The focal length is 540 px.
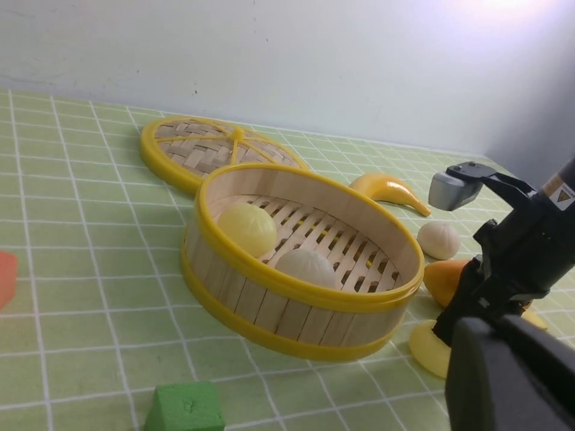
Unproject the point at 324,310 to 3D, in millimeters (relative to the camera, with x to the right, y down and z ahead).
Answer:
(28, 72, 411)

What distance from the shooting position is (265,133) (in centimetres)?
85.5

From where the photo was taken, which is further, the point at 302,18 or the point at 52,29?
the point at 302,18

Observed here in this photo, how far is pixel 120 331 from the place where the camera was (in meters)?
0.392

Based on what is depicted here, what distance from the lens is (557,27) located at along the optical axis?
1.058 m

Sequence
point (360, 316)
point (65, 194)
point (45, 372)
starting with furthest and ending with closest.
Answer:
point (65, 194) → point (360, 316) → point (45, 372)

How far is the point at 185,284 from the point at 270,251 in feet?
0.277

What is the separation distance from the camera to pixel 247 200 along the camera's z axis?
571 millimetres

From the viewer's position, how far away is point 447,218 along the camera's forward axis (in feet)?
2.615

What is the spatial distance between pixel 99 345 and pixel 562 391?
34.0 centimetres

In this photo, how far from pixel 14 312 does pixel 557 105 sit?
1.167 meters

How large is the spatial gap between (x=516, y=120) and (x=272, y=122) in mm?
580

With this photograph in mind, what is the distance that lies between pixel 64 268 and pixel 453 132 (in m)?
0.865

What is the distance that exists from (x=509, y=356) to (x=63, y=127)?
24.92 inches

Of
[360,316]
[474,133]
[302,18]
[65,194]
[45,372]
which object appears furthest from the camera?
[474,133]

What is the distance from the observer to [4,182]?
0.502 metres

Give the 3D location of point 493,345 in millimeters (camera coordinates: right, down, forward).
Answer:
(38, 24, 101)

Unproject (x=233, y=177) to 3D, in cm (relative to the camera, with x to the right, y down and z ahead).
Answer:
(-5.5, -3.8, 54.6)

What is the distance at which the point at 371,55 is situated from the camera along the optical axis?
90.1 cm

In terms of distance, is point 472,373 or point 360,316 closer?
point 472,373

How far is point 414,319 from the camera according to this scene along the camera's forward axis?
1.756ft

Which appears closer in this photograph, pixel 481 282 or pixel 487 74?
pixel 481 282

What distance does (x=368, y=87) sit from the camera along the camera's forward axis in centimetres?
93.4
